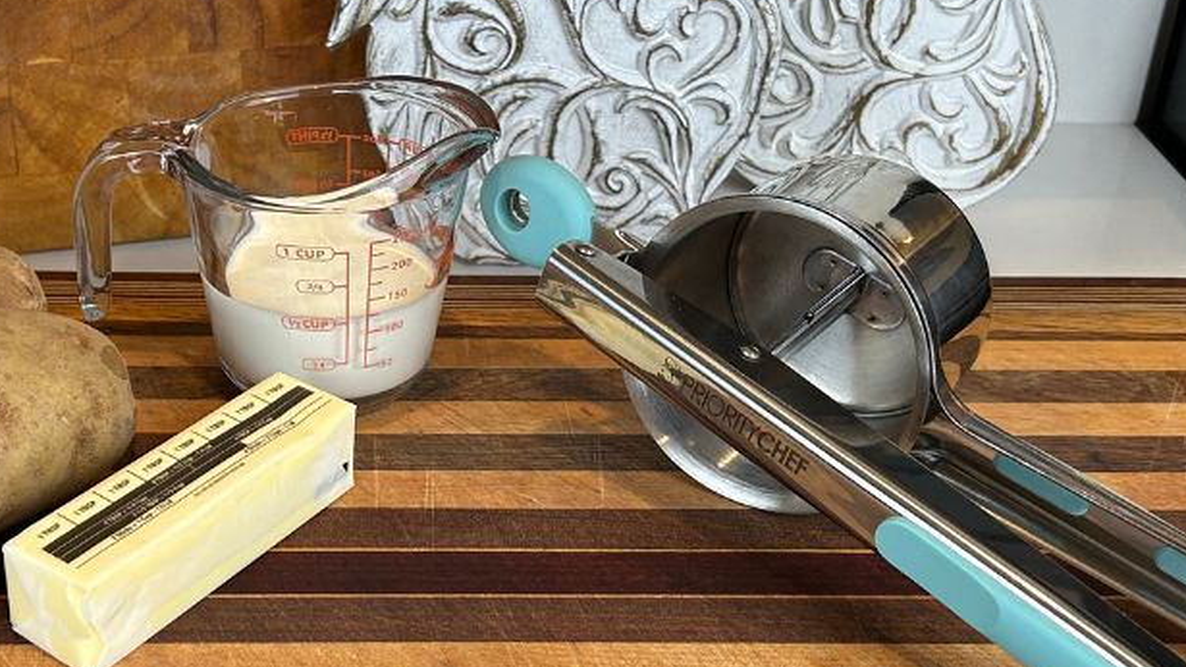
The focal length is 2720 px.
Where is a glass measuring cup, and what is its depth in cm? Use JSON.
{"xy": [307, 224], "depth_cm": 80.7}
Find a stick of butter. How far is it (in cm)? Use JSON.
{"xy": [180, 521], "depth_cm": 72.5}
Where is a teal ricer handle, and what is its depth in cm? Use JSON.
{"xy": [978, 573], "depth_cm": 71.3}
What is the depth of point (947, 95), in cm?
93.3
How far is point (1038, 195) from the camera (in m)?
0.99
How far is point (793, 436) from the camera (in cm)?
75.1
